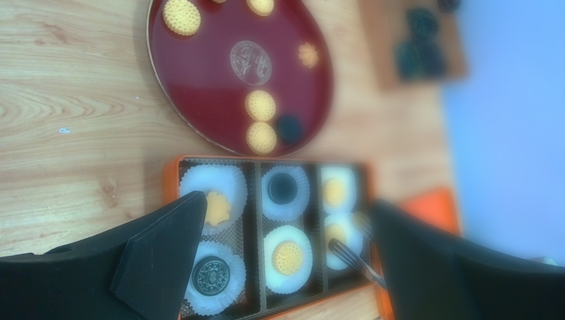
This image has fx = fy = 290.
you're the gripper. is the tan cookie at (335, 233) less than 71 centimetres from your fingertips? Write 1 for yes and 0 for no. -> 1
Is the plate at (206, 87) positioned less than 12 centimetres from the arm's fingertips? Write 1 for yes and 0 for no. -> 0
